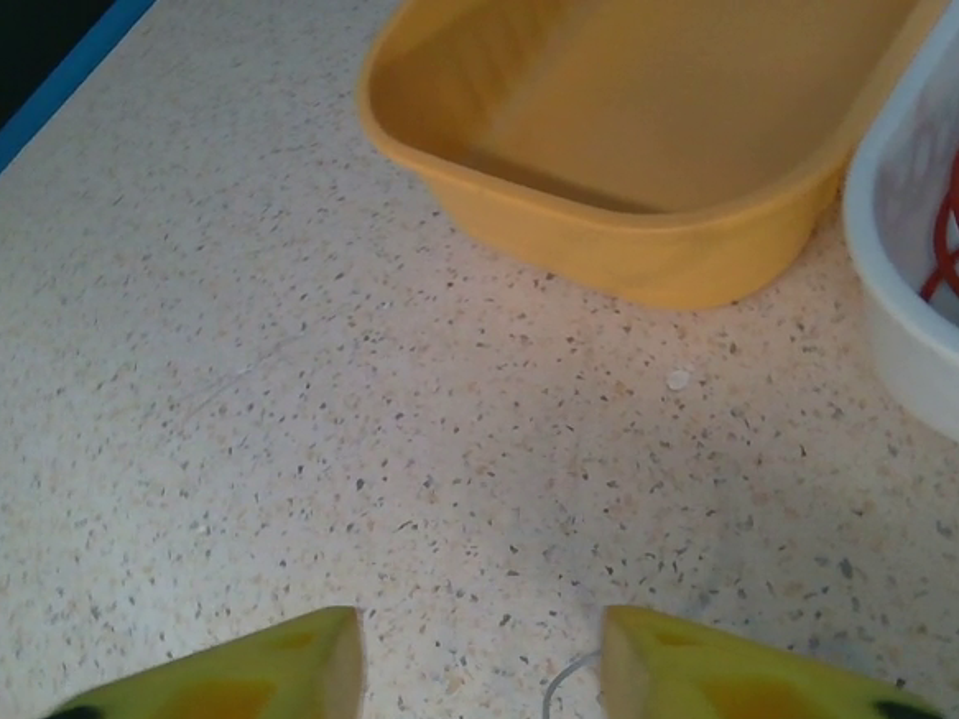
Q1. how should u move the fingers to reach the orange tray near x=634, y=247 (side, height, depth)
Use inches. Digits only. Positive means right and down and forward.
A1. [1.6, -1.3, 4.0]

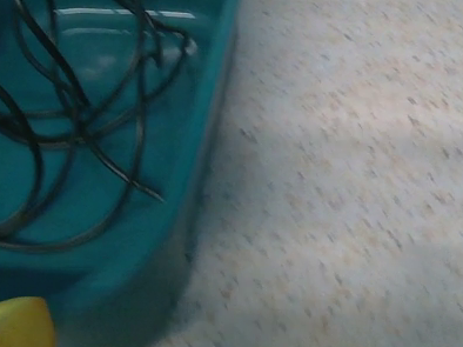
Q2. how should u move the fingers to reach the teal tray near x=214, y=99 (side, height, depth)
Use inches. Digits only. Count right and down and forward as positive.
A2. [-0.9, -0.7, 3.2]

